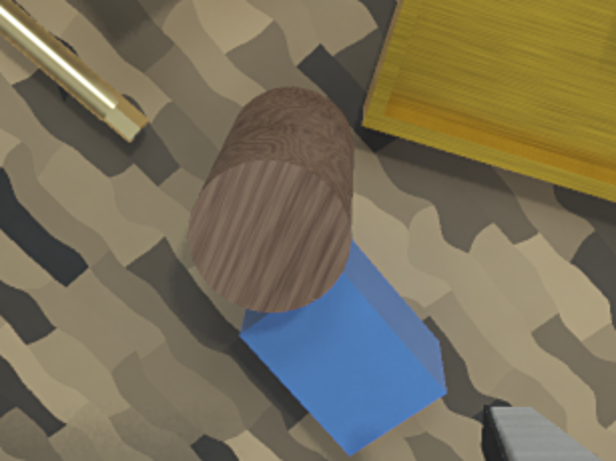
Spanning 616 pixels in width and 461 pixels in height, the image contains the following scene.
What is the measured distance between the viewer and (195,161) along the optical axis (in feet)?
0.992

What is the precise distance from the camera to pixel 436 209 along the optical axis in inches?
11.97

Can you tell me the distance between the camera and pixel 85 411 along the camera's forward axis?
33.7cm

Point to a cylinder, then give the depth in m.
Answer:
(277, 203), 0.227 m

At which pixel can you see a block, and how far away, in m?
[352, 355], 0.287 m

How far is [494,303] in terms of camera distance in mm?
314

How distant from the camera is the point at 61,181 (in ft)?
1.008

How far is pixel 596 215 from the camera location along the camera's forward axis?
0.302m
